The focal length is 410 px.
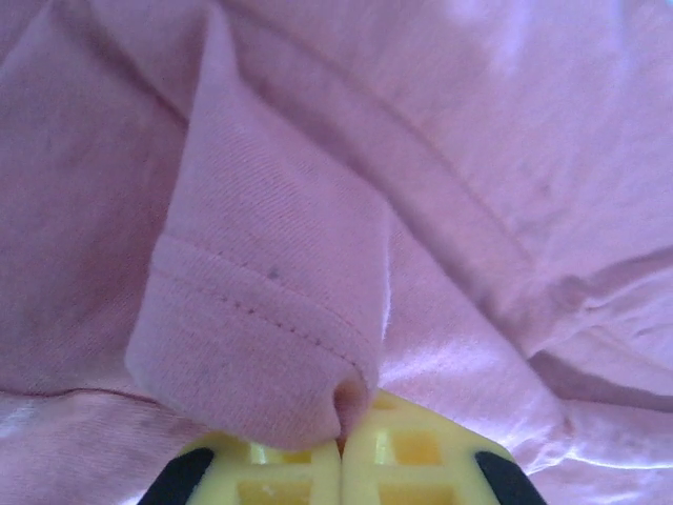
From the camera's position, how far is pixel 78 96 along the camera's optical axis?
0.10 meters

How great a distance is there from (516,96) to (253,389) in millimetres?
142

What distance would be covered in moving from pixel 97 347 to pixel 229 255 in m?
0.06

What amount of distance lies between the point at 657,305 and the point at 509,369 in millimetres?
113

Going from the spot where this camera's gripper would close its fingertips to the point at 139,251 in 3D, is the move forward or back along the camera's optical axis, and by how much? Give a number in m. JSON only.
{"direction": "forward", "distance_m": 0.019}

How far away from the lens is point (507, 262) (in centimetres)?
16.8

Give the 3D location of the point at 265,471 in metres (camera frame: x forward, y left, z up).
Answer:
(0.059, 0.010, -0.031)

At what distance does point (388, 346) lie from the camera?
13.6cm

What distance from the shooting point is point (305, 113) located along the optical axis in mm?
125

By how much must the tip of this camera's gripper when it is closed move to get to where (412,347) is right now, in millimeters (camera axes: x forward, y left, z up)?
(44, -25, -2)

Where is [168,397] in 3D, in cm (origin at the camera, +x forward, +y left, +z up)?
(6.9, 2.8, -2.4)

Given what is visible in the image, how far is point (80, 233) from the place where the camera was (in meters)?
0.11

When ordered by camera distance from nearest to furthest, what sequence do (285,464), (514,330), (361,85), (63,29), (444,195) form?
(285,464), (63,29), (361,85), (444,195), (514,330)

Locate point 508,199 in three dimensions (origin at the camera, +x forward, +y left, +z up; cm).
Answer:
(16.2, -6.7, 2.1)

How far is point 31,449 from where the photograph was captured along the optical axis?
11.0cm

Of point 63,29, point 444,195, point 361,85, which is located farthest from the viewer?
point 444,195

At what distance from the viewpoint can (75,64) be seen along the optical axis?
102 mm

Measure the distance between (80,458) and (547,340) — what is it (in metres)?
0.18

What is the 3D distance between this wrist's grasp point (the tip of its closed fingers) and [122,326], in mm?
63

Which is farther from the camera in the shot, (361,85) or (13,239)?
(361,85)

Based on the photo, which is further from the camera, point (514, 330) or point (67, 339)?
point (514, 330)

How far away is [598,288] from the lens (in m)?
0.19

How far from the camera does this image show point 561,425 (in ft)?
0.60

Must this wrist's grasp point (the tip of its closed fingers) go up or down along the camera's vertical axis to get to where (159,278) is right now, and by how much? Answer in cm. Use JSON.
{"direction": "up", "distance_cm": 2.5}

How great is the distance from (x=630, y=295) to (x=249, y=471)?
21.4 cm

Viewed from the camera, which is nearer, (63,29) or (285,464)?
(285,464)

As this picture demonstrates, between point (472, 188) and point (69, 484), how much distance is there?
0.16 m
